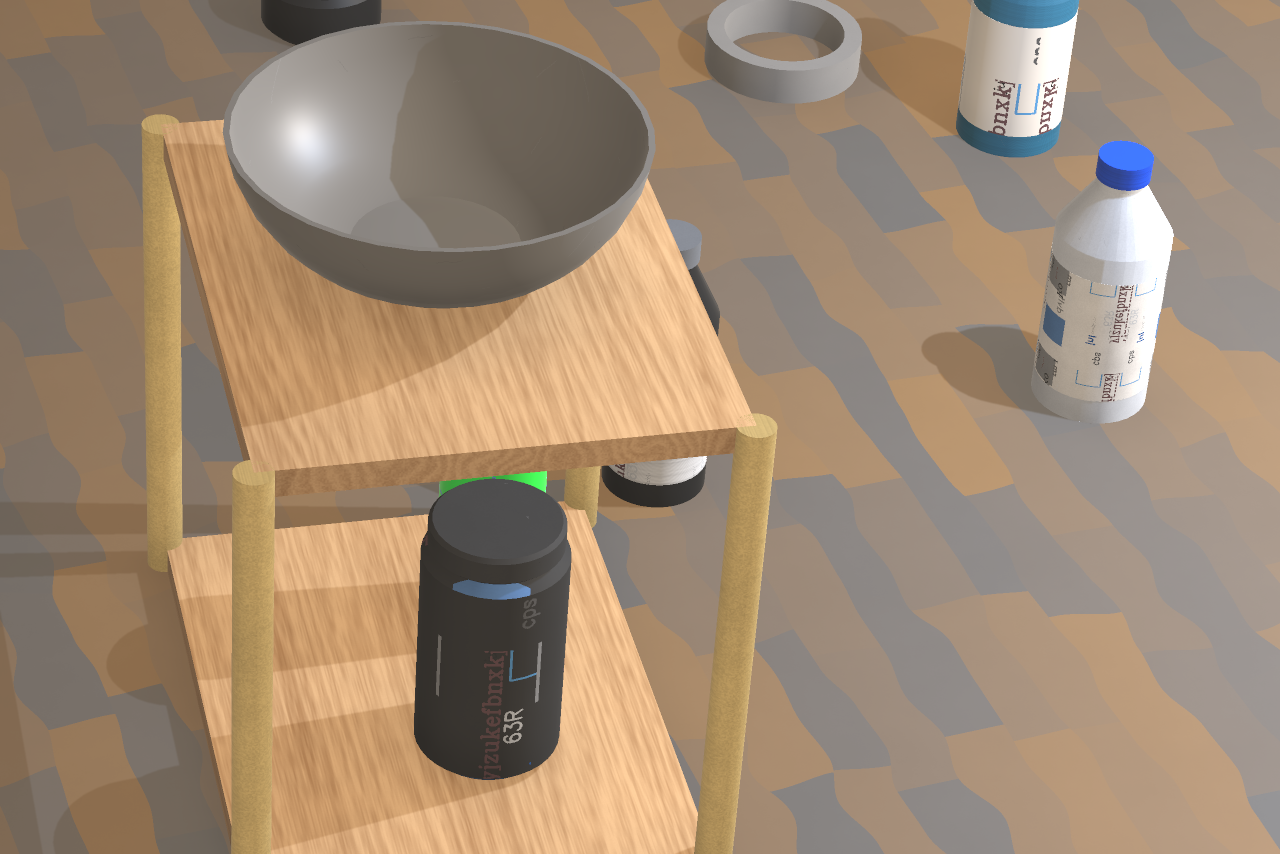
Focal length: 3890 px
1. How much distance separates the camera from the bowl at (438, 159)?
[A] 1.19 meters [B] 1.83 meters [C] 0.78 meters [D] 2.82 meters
[B]
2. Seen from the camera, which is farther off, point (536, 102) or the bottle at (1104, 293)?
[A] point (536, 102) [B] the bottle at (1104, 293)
[B]
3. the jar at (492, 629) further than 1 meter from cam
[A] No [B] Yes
[B]
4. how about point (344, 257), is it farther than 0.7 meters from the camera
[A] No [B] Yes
[B]
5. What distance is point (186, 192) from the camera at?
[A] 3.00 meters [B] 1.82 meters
[B]
